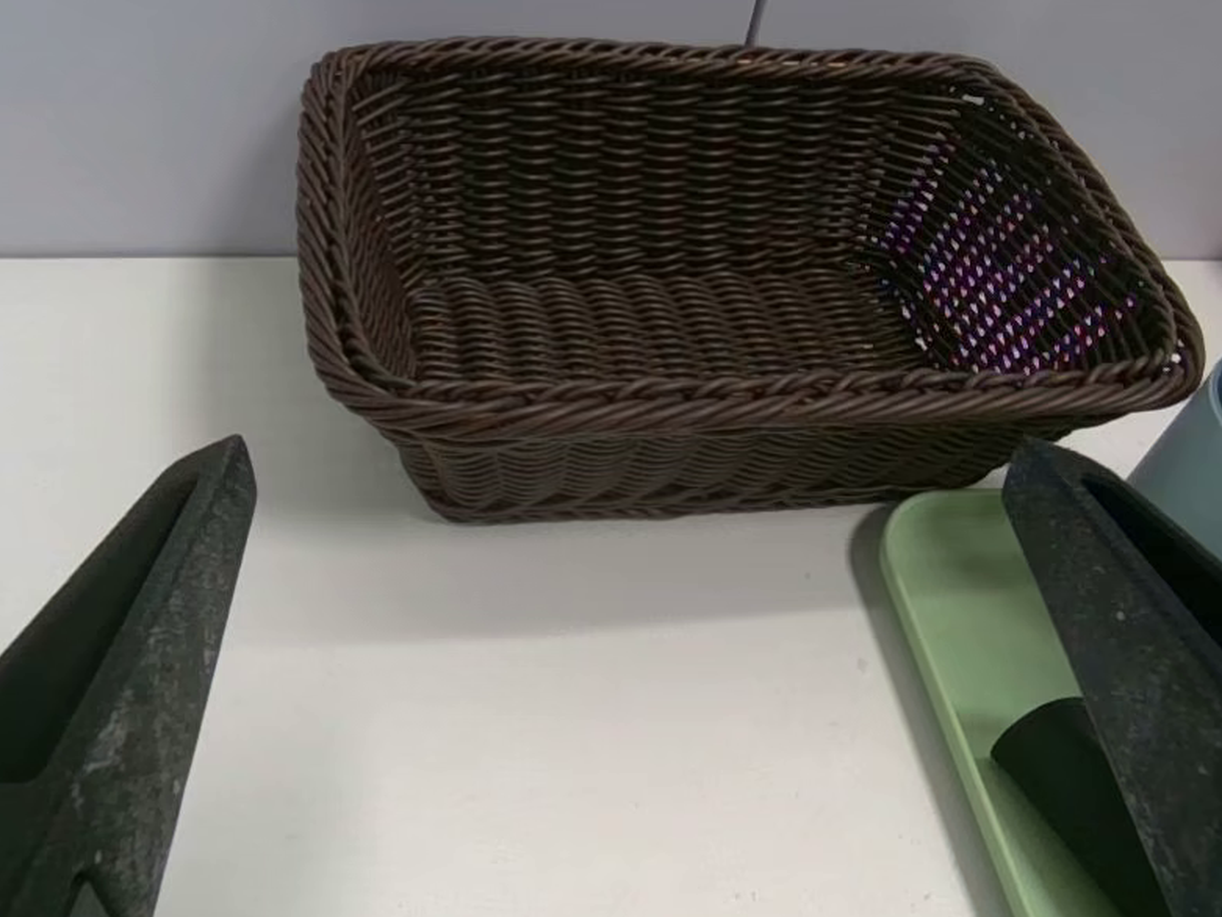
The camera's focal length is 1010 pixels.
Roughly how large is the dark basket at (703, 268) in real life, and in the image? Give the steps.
Physical size ≈ 29.7 cm
Edges: (301, 286), (1158, 260)
Size in pixels = sqrt((1158 - 301)^2 + (286 - 260)^2) = 857 px
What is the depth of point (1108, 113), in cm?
46.3
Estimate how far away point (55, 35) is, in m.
0.380
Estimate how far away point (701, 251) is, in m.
0.467
